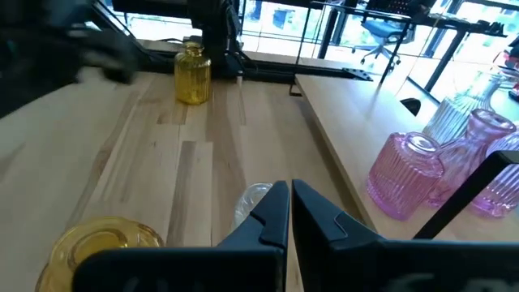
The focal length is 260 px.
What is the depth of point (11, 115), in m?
0.368
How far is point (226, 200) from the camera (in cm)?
31.7
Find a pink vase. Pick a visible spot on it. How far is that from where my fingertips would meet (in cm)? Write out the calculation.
Where the fingertips would meet: pixel (290, 191), depth: about 10.9 cm
Pink vase: pixel (406, 171), depth: about 25.1 cm
Forward = object depth - fingertip depth = 25.1 - 10.9 = 14.2 cm
Right of the fingertips: about 12.6 cm
Down from the fingertips: about 0.6 cm
Total distance = sqrt(forward^2 + right^2 + down^2) = sqrt(14.2^2 + 12.6^2 + 0.6^2) = 19.0 cm
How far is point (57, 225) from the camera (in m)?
0.257
